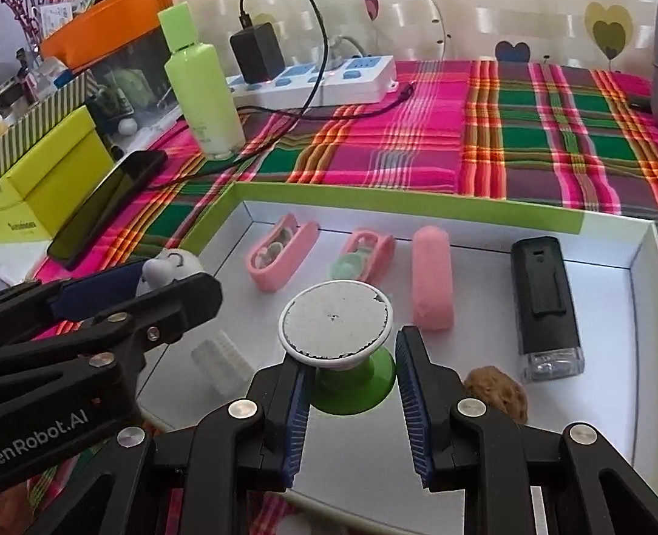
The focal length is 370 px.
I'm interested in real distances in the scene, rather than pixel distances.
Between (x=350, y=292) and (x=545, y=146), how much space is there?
8.45 inches

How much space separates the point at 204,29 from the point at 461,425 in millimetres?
604

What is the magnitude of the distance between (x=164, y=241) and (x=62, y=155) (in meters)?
0.232

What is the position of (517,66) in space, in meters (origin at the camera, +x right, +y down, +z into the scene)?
(0.210, -0.224, 0.336)

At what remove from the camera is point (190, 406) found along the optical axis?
0.558 ft

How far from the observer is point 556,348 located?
0.398ft

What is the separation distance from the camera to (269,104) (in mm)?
378

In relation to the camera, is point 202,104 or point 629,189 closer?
point 629,189

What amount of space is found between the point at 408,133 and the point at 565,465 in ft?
0.881

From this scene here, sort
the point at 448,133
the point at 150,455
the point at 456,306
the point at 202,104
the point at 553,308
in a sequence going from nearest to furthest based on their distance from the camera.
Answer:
1. the point at 150,455
2. the point at 553,308
3. the point at 456,306
4. the point at 448,133
5. the point at 202,104

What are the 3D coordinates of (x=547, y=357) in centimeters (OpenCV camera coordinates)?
(8.2, 3.6, 12.2)

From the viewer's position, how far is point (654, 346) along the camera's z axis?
0.107 meters

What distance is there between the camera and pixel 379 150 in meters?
0.274

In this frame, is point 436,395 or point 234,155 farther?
point 234,155

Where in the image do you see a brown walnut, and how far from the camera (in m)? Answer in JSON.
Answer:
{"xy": [498, 392], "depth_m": 0.113}

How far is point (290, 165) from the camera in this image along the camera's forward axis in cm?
29.2

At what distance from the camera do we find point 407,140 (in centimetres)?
27.7

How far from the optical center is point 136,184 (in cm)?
33.0
